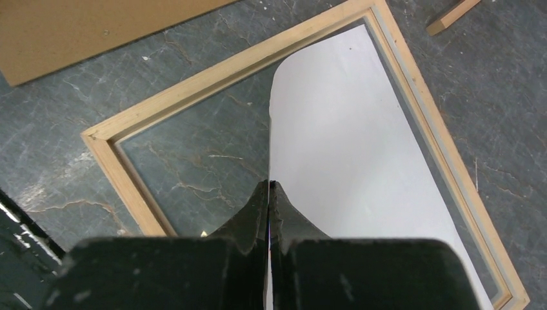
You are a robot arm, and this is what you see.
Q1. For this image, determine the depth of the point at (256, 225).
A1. ~8.6 centimetres

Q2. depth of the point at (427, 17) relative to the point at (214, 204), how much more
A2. ~7.5 centimetres

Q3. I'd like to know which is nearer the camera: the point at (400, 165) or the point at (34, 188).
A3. The point at (34, 188)

